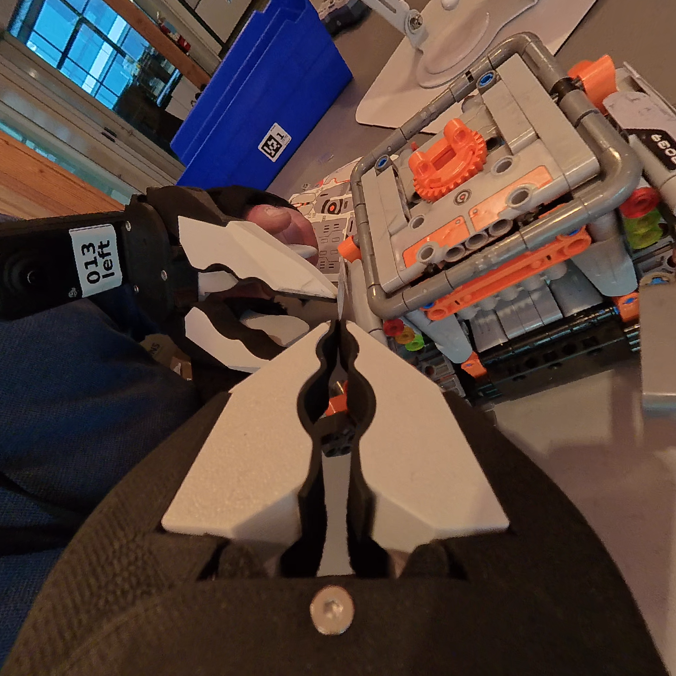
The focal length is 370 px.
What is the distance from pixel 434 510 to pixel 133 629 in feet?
0.159

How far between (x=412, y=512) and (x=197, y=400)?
38.7 cm

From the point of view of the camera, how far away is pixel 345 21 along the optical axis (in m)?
0.572

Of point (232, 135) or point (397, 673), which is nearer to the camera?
point (397, 673)

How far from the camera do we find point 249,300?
9.55 inches

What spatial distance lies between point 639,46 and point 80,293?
1.227ft

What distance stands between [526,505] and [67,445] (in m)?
0.322

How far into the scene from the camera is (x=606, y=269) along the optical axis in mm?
129

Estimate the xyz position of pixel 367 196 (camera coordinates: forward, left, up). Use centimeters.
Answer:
(16.8, -1.3, 6.2)

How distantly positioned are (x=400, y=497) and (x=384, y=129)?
420 mm

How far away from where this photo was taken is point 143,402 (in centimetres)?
34.0

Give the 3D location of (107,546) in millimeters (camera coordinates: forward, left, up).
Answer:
(58, 38, -35)

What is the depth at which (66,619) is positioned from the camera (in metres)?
0.049

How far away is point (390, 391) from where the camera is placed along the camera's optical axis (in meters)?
0.095

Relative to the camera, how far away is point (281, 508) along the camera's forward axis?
6.6 cm

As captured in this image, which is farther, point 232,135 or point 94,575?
point 232,135

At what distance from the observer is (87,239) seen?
0.698 feet

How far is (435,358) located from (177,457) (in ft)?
0.429

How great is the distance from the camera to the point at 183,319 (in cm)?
22.4

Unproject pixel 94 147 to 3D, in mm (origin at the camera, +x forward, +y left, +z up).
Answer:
(4357, 2815, 2163)
